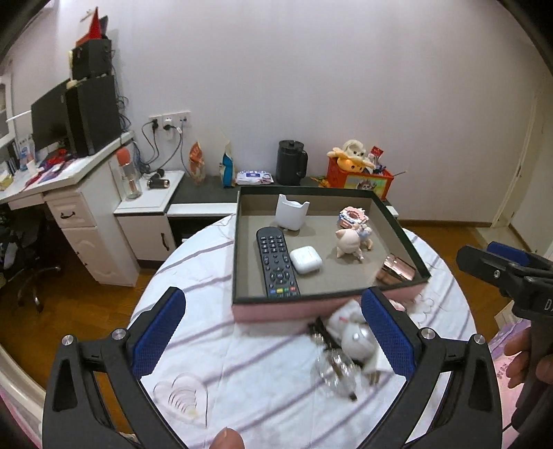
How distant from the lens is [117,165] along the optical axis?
798 millimetres

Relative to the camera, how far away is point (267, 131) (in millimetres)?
1054

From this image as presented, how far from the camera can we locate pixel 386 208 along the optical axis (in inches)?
14.37

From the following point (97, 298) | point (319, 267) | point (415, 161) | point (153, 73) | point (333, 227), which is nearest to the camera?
point (319, 267)

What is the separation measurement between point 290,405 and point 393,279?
0.730ft

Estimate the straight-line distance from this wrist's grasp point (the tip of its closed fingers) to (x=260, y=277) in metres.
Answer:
0.178

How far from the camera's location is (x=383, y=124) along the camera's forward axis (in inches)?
40.57

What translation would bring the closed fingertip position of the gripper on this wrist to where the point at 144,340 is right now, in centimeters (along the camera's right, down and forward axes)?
(-4.9, 0.9, -6.7)

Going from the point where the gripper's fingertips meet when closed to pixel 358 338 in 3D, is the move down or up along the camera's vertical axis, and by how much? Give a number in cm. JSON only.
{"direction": "down", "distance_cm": 8.6}

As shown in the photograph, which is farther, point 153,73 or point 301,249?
point 153,73

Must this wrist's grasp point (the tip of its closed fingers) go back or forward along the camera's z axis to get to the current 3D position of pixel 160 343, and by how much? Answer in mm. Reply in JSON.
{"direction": "back", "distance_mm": 56}

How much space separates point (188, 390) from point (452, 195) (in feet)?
7.084

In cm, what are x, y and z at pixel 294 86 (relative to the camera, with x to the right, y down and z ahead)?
(11.7, -70.8, 90.1)

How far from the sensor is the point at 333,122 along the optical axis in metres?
1.031

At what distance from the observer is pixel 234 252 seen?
10.59 inches

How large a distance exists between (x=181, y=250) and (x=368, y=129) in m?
1.179

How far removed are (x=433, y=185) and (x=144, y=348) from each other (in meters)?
1.880

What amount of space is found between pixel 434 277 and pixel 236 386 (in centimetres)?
37.5

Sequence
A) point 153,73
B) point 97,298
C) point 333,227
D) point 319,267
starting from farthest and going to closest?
point 97,298, point 153,73, point 333,227, point 319,267

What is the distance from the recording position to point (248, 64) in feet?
2.658

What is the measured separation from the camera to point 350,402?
169 mm

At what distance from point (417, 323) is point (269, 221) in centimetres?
31.7

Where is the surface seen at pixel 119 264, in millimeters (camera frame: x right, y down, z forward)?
(-790, 196, 893)

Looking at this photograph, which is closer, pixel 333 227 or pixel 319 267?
pixel 319 267

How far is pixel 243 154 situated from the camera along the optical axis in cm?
112.6

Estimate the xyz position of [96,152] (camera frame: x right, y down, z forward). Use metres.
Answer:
(-0.809, -0.347, 0.691)
